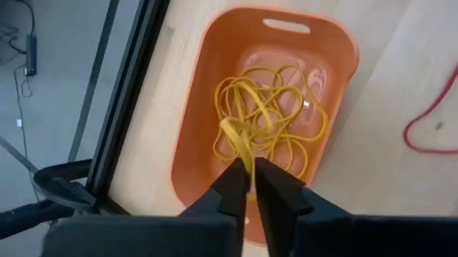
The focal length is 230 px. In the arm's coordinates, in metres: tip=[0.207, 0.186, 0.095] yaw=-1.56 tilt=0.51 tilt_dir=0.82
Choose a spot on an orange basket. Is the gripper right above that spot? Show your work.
Orange basket: pixel (200, 107)
Spot straight below the gripper: (285, 152)
Error right in the picture ≈ -0.061 m
Error up in the picture ≈ 0.038 m
Picture right, in the arm's axes = (cos(yaw), sin(yaw)) = (cos(-1.56), sin(-1.56)) = (0.011, -1.000)
Picture up, in the arm's axes = (-sin(yaw), cos(yaw)) = (1.000, 0.011)
Move = error right × picture right + error up × picture up = -0.061 × (0.011, -1.000) + 0.038 × (1.000, 0.011) = (0.037, 0.061) m
New position = tip + move = (0.207, 0.186) + (0.037, 0.061) = (0.244, 0.247) m
Length of the move = √(0.037² + 0.061²) = 0.071 m
Lined up (within 0.02 m)? 0.071 ≥ 0.02, so no
